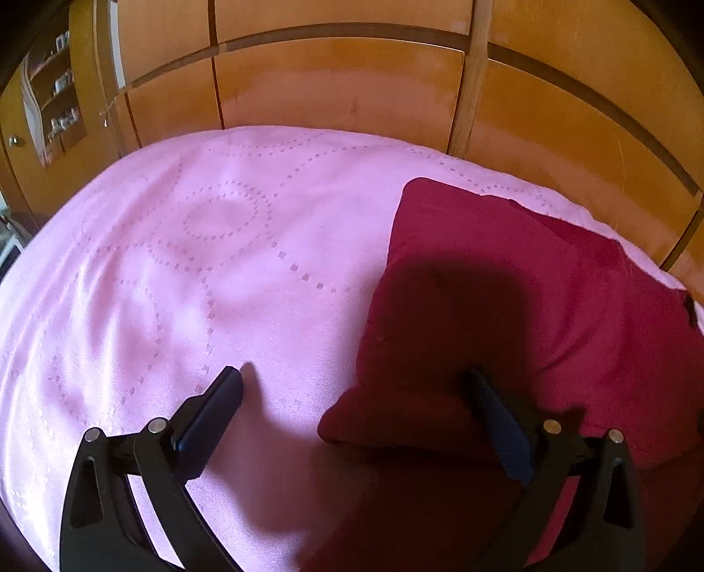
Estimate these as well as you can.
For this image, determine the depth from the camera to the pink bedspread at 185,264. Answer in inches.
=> About 5.9 in.
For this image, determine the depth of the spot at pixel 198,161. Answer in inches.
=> About 8.8 in.
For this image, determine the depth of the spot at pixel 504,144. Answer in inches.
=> About 10.4 in.
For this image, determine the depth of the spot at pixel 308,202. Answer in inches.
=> About 7.5 in.
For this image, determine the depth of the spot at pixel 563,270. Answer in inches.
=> About 4.6 in.
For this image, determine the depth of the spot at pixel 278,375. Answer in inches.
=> About 4.4 in.
